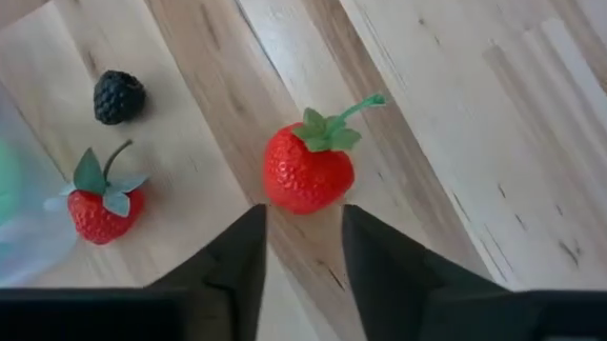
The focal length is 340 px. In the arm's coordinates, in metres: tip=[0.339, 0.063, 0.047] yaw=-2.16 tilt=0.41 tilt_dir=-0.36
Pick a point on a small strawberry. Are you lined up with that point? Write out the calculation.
Small strawberry: at (309, 174)
Spot straight below the gripper: (313, 213)
Offset right in the image ≈ -0.001 m
Offset up in the image ≈ 0.016 m
Image right, in the arm's axes = (cos(yaw), sin(yaw)) = (cos(-2.16), sin(-2.16)) = (-0.556, -0.831)
Image up, in the arm's axes = (-sin(yaw), cos(yaw)) = (0.831, -0.556)
Move = offset right × image right + offset up × image up = -0.001 × (-0.556, -0.831) + 0.016 × (0.831, -0.556) = (0.014, -0.008) m
Target = tip + move = (0.339, 0.063) + (0.014, -0.008) = (0.353, 0.055) m
Length of the move = √(0.014² + (-0.008)²) = 0.016 m
Lined up (within 0.02 m)? 0.016 < 0.02, so yes
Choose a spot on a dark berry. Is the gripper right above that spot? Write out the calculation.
Dark berry: at (120, 95)
Spot straight below the gripper: (313, 213)
Offset right in the image ≈ -0.087 m
Offset up in the image ≈ 0.053 m
Image right, in the arm's axes = (cos(yaw), sin(yaw)) = (cos(-2.16), sin(-2.16)) = (-0.556, -0.831)
Image up, in the arm's axes = (-sin(yaw), cos(yaw)) = (0.831, -0.556)
Move = offset right × image right + offset up × image up = -0.087 × (-0.556, -0.831) + 0.053 × (0.831, -0.556) = (0.092, 0.043) m
Target = tip + move = (0.339, 0.063) + (0.092, 0.043) = (0.431, 0.106) m
Length of the move = √(0.092² + 0.043²) = 0.102 m
Lined up (within 0.02 m)? 0.102 ≥ 0.02, so no
